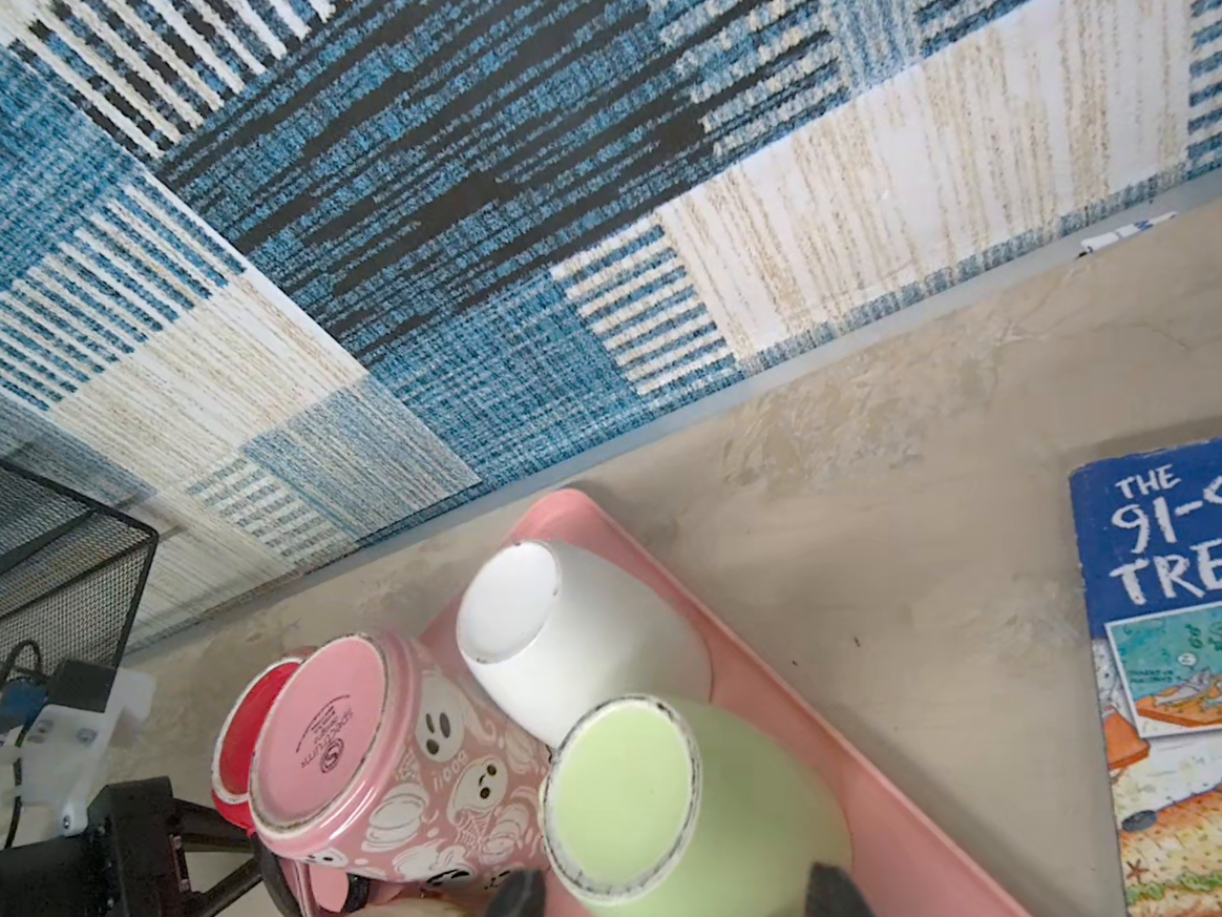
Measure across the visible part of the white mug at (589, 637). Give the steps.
Actual size ~ 6.9 cm
Edges: (513, 719), (642, 582)
Size in the image = sqrt((642 - 513)**2 + (719 - 582)**2) = 188 px
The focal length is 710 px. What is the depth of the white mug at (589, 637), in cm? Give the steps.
Depth = focal length * actual size / size in the image = 710 * 6.9 / 188 = 26.1 cm
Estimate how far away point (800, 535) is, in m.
0.360
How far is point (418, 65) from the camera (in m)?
0.326
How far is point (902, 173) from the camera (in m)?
0.372
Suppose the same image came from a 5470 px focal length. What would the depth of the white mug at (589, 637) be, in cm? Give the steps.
Depth = focal length * actual size / size in the image = 5470 * 6.9 / 188 = 200.8 cm
